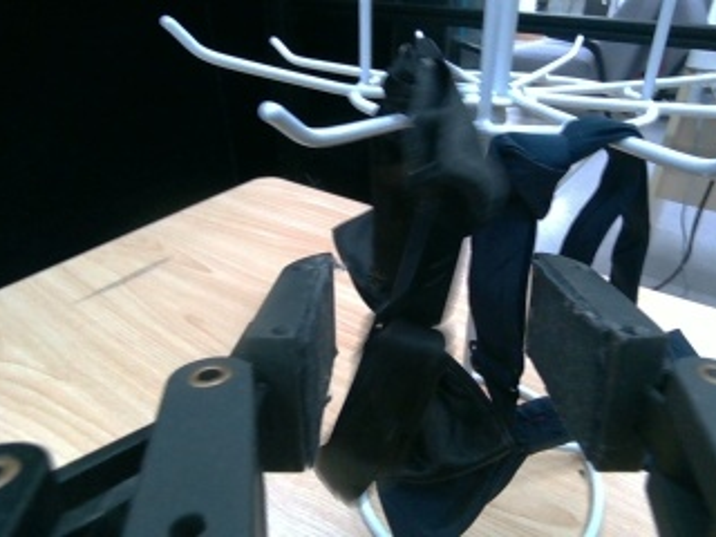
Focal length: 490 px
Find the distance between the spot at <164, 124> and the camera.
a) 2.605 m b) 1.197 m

b)

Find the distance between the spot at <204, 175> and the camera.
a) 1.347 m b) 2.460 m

a)

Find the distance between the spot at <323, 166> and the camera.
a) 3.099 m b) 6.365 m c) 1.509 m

c)

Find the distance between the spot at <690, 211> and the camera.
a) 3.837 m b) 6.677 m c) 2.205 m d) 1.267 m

d)

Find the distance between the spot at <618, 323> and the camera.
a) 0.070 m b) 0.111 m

a)

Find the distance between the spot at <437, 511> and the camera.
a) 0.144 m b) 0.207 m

a)

